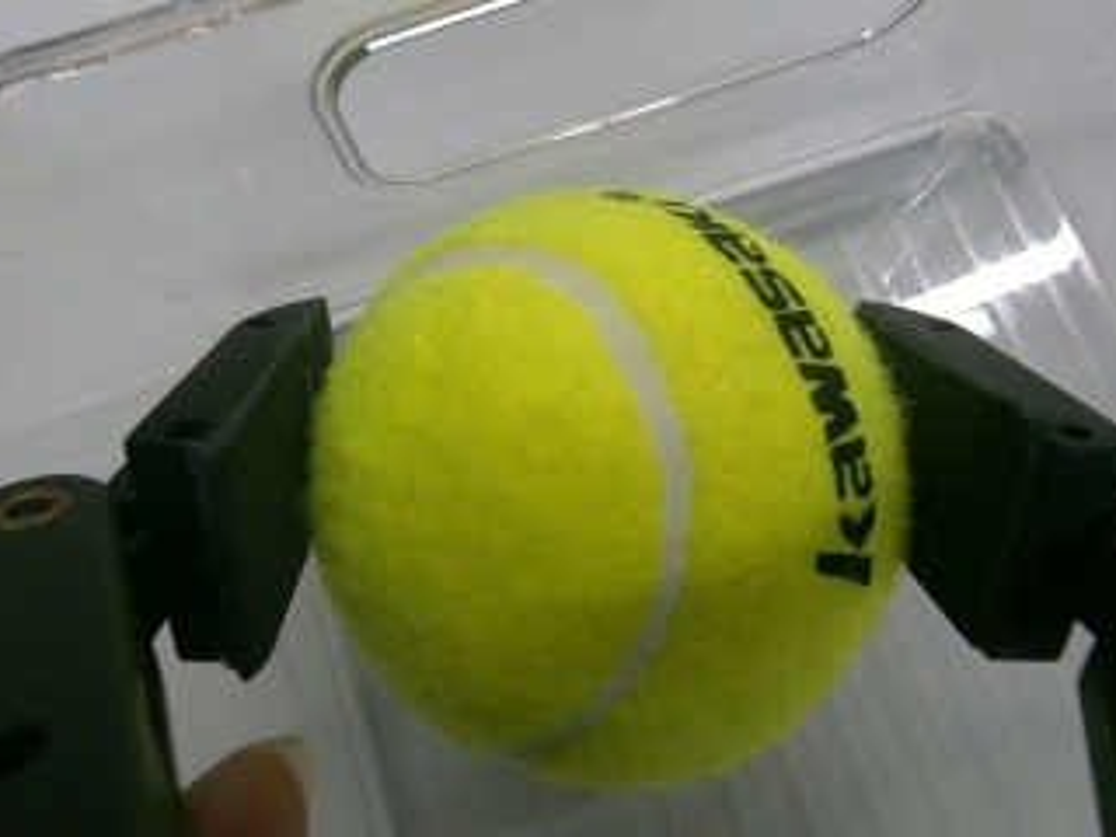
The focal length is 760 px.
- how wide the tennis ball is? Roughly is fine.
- 7cm or so.
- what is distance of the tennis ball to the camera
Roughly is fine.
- It's about 7cm away.
